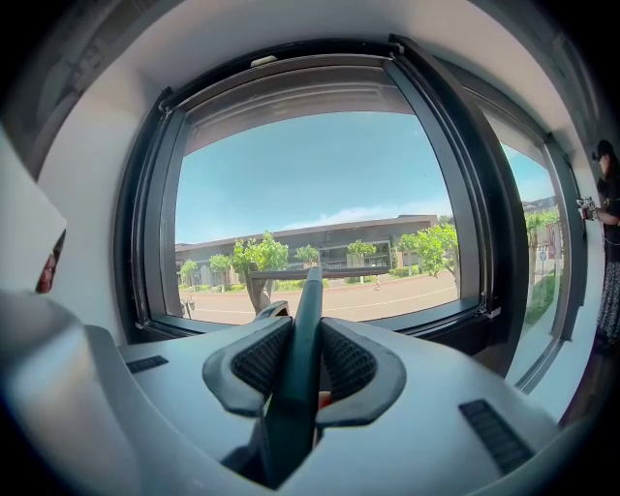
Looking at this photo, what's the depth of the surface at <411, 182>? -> 273 millimetres
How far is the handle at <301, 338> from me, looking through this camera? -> 89 millimetres
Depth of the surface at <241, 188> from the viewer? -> 353 millimetres
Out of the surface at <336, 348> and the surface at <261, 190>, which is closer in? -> the surface at <336, 348>
